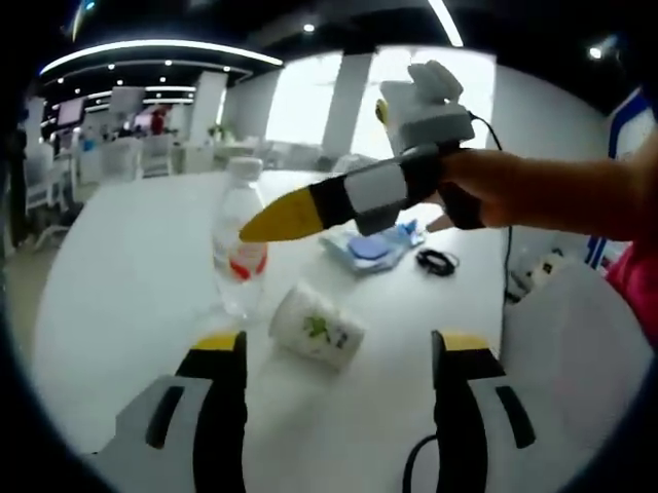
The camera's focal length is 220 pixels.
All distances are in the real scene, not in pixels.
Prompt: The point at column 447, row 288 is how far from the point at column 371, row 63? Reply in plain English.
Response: Roughly 3.37 m in a straight line.

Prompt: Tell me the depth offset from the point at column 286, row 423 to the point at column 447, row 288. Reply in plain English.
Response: Just about 0.26 m.

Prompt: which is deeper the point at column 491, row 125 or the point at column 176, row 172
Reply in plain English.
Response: The point at column 176, row 172 is more distant.

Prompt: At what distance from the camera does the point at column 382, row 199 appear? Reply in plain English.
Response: 0.12 m.

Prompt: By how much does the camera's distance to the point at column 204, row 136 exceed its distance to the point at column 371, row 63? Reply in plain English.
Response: About 1.79 m further away.

